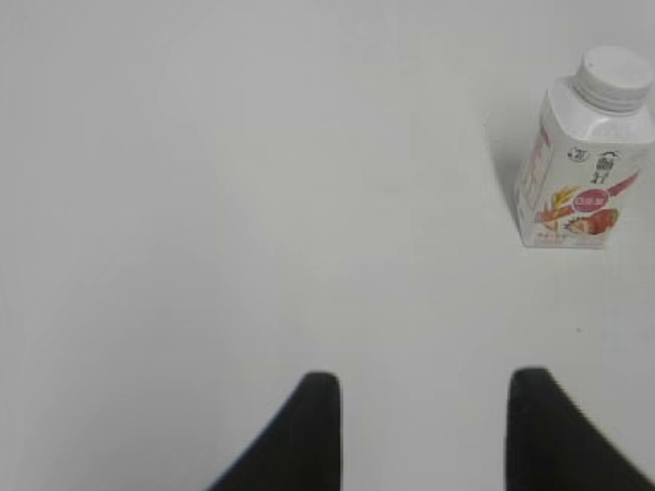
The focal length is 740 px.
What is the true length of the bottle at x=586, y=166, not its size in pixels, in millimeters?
Best guess, 106 mm.
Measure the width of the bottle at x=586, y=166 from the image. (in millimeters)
About 53 mm.
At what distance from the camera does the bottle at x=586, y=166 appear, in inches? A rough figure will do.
Around 14 in.
